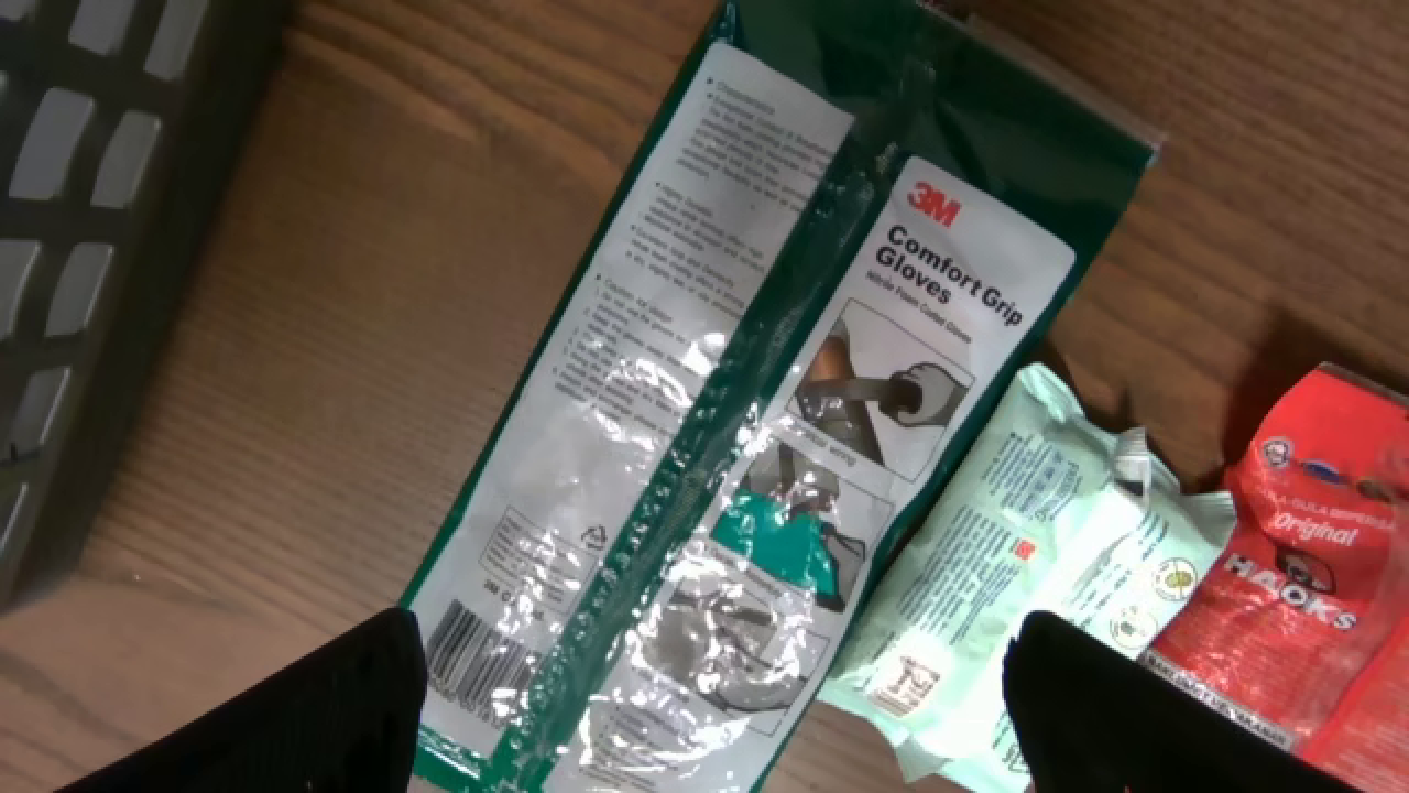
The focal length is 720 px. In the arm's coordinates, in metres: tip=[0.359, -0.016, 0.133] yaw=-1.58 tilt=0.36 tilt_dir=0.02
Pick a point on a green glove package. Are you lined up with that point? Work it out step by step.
Green glove package: at (868, 205)
Where the gripper would land: (711, 466)
Error right in the image: about 0.045 m
Error up in the image: about 0.078 m
Image right, in the arm's axes = (cos(yaw), sin(yaw)) = (cos(-1.58), sin(-1.58)) = (-0.009, -1.000)
Image up, in the arm's axes = (-sin(yaw), cos(yaw)) = (1.000, -0.009)
Move = error right * image right + error up * image up = 0.045 * (-0.009, -1.000) + 0.078 * (1.000, -0.009) = (0.078, -0.046) m
New position = tip + move = (0.359, -0.016) + (0.078, -0.046) = (0.437, -0.062) m
Length of the move = sqrt(0.078^2 + (-0.046)^2) = 0.091 m
Lined up (within 0.02 m)? 0.091 >= 0.02, so no
